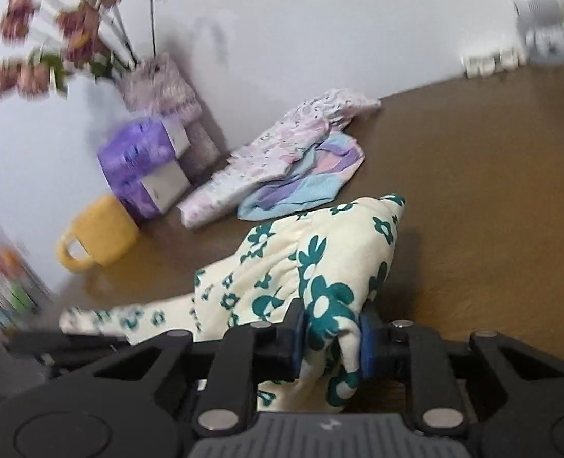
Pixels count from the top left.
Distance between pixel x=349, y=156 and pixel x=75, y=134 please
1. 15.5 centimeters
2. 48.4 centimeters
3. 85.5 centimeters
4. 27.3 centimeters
3
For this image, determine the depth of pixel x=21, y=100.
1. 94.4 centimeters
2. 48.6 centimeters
1
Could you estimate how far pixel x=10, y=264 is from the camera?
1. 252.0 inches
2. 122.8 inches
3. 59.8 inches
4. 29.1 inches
3
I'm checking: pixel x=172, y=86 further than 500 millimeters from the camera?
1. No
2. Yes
2
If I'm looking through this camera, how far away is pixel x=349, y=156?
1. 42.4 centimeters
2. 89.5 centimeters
1
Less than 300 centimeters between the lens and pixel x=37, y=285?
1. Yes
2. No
1
